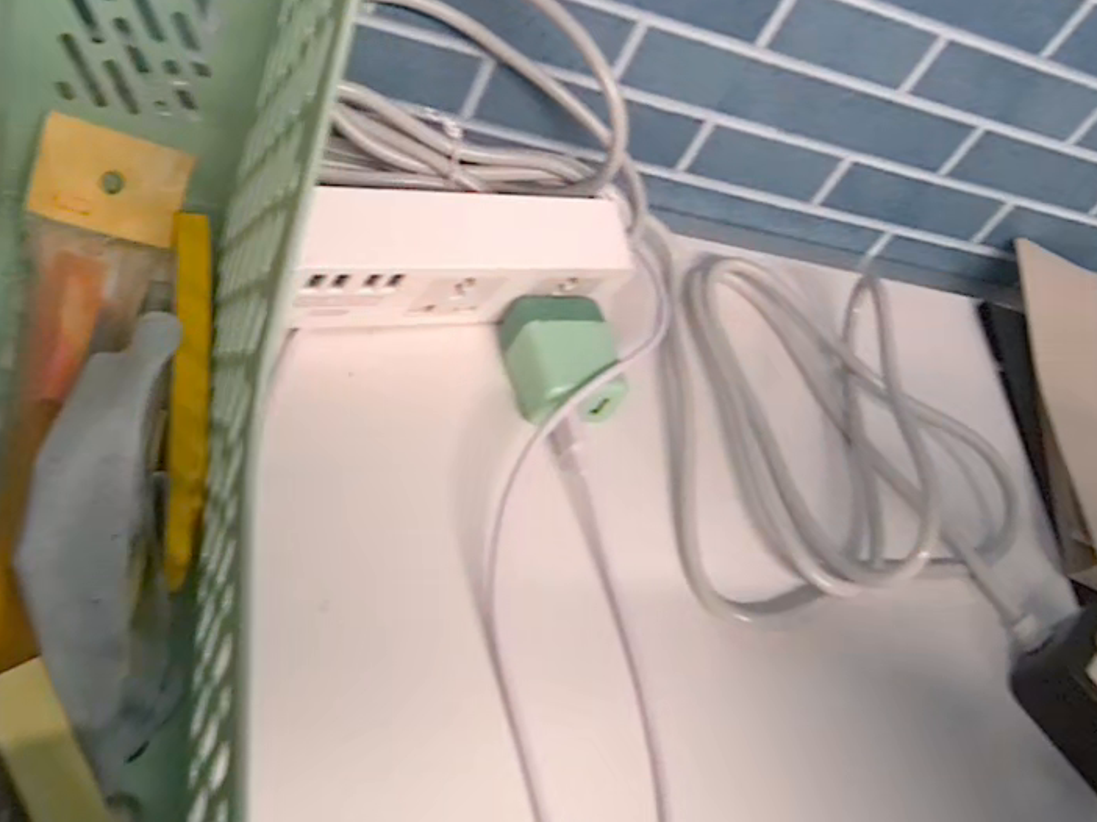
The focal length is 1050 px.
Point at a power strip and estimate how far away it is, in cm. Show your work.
Location: (410, 258)
Opposite edges: (462, 191), (462, 322)
Size in the image = 322 - 191 = 131 px
Real size ≈ 5.3 cm
Distance from the camera = focal length · real size / size in the image = 1050 · 5.3 / 131 = 42.5 cm
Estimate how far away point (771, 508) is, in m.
0.44
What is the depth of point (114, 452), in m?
0.29
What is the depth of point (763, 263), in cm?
53.6
